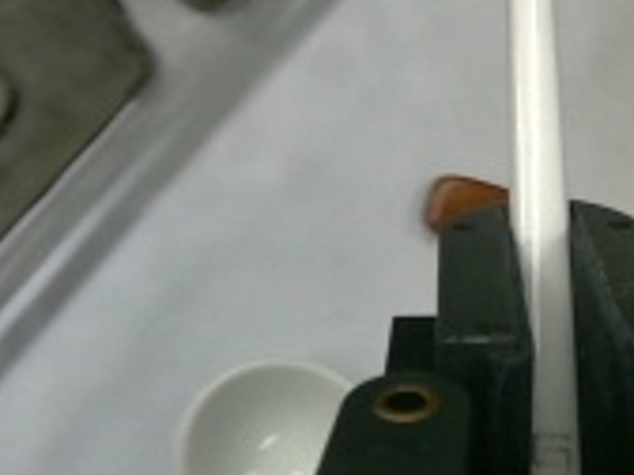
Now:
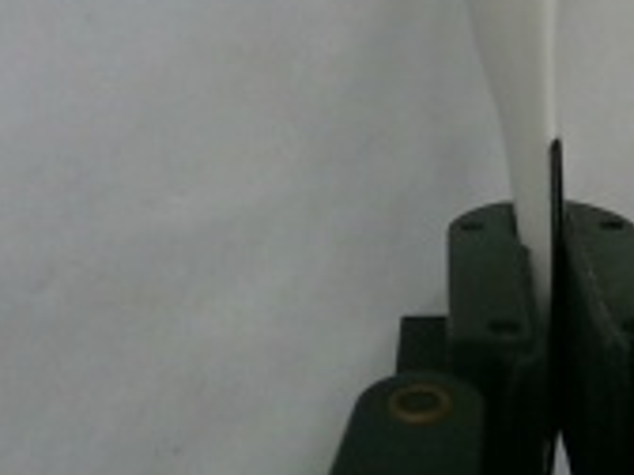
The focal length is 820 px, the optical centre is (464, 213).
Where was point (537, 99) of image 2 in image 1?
out of view
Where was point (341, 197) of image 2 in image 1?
out of view
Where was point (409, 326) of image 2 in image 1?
on the gripper
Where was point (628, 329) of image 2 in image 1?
on the gripper
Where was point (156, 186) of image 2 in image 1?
out of view
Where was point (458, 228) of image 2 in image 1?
on the gripper
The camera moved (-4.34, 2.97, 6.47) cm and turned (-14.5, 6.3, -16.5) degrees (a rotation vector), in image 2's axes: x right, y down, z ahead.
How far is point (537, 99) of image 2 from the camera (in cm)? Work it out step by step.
In image 1: out of view, so can't triangulate
Estimated depth ~ 10.3 cm
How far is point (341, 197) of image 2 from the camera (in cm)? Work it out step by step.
In image 1: out of view, so can't triangulate
Estimated depth ~ 12.3 cm
